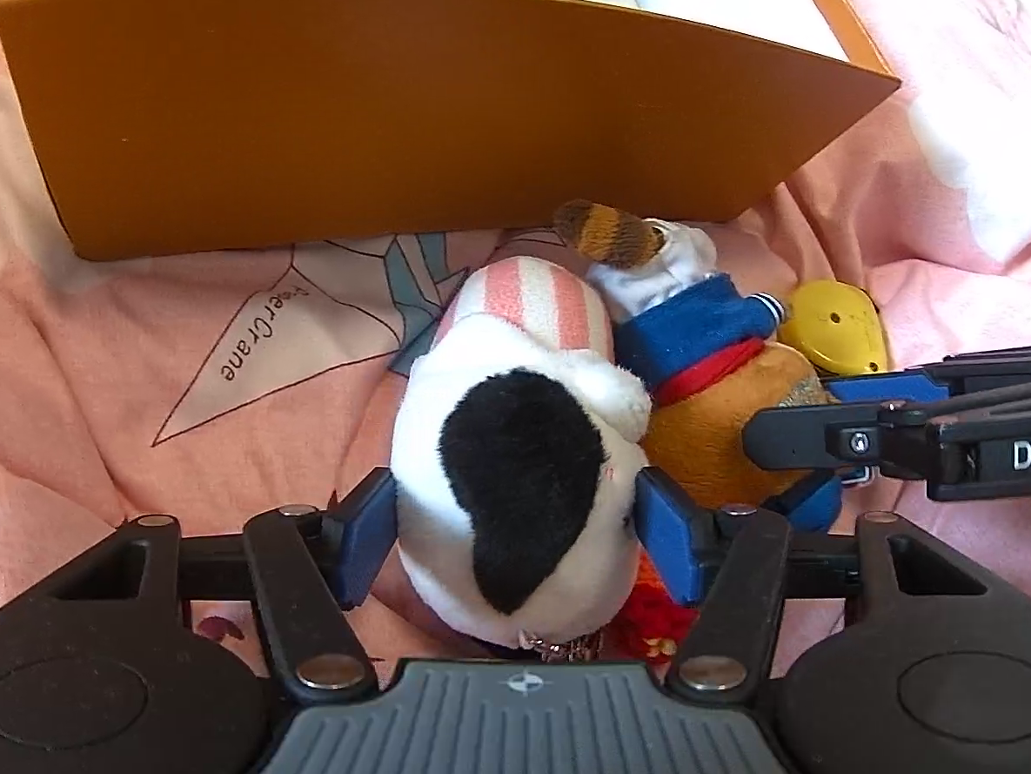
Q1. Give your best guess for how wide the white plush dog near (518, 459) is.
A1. 2.3 in

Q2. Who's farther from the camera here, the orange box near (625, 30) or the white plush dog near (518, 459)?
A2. the orange box

